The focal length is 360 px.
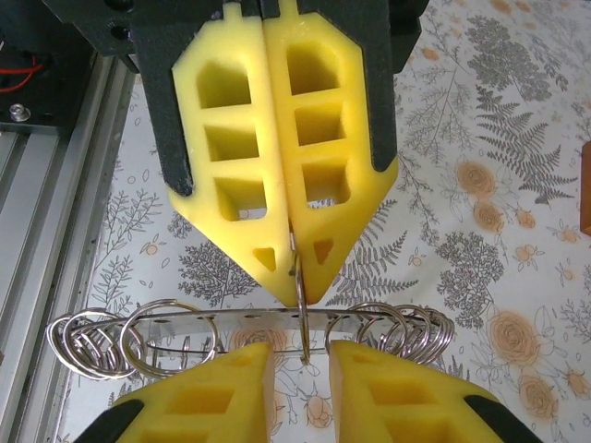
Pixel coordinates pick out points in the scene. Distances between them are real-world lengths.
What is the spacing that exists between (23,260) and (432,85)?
0.409 meters

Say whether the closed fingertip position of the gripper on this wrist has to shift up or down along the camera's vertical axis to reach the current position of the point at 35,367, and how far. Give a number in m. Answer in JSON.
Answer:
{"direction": "down", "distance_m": 0.055}

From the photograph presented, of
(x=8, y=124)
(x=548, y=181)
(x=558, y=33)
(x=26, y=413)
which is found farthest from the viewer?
(x=558, y=33)

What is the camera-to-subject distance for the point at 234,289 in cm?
25.5

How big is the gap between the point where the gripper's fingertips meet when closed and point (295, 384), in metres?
0.156

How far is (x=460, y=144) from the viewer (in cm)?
36.1

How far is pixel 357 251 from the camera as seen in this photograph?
285 mm

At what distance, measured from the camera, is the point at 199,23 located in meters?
0.073

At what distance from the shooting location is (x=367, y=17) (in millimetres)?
74

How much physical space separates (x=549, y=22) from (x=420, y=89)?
0.949 ft

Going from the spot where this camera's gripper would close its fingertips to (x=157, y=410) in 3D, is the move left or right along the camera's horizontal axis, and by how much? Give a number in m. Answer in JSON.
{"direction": "left", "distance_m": 0.025}

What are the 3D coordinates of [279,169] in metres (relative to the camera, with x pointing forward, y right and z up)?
(0.077, -0.004, 0.011)

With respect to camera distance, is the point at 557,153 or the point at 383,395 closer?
the point at 383,395

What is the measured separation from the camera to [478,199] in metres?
0.332

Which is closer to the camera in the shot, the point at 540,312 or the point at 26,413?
the point at 26,413

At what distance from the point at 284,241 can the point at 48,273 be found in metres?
0.234

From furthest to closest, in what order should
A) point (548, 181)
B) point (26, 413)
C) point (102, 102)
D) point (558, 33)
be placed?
point (558, 33) > point (548, 181) > point (102, 102) > point (26, 413)

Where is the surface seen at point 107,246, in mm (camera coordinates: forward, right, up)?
(253, -135, -18)

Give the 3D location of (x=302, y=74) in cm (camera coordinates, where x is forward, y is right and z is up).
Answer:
(8.2, 0.1, 3.4)

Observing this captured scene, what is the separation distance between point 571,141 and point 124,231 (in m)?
0.458

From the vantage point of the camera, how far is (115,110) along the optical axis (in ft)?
1.032

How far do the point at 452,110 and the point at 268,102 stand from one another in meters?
0.365

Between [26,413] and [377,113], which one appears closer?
[377,113]

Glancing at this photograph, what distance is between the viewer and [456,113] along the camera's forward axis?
383 millimetres

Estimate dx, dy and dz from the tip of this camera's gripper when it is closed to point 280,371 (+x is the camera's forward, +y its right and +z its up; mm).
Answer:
(142, -13, -63)

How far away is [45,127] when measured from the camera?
280 mm
